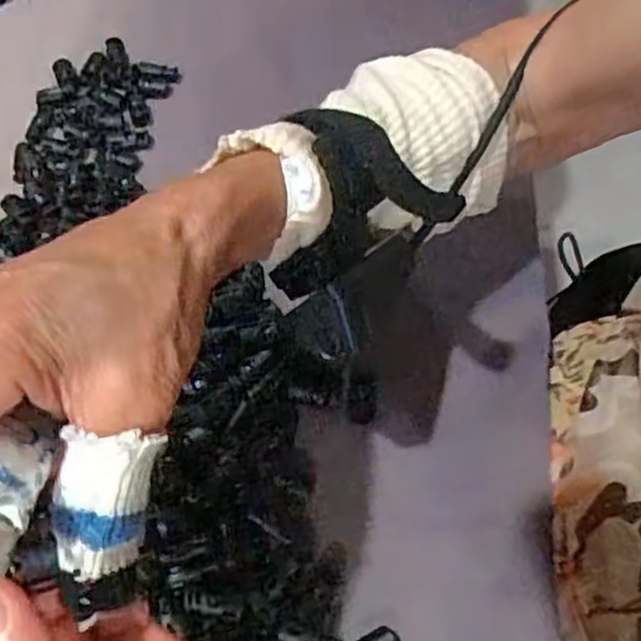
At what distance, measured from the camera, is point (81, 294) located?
0.614ft

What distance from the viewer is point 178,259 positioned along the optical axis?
21.0cm

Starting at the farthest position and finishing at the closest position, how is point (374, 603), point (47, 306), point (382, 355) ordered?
point (382, 355), point (374, 603), point (47, 306)

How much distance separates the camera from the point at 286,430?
0.392 m

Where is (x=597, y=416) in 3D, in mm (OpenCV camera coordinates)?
(131, 45, 362)

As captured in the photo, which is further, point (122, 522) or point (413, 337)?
point (413, 337)

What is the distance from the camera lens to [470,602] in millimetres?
371

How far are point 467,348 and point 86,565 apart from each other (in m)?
0.281

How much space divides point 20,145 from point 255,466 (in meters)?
0.264

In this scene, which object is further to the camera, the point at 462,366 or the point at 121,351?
the point at 462,366

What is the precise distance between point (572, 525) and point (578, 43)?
0.219 metres

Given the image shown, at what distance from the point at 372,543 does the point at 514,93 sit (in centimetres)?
22.6

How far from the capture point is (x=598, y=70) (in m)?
0.300

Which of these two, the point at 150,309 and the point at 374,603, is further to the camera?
the point at 374,603

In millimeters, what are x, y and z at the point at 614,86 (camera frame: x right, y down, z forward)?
(121, -97, 304)

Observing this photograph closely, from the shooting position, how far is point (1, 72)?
51.0 cm

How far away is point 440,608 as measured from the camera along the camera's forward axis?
36.9cm

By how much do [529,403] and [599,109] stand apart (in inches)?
6.54

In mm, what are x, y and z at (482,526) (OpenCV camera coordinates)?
(81, 103, 388)

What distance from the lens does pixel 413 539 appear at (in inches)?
15.05

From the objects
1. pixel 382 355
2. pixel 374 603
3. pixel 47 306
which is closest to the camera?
pixel 47 306

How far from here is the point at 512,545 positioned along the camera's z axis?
1.260 feet

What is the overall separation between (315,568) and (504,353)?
0.157 m
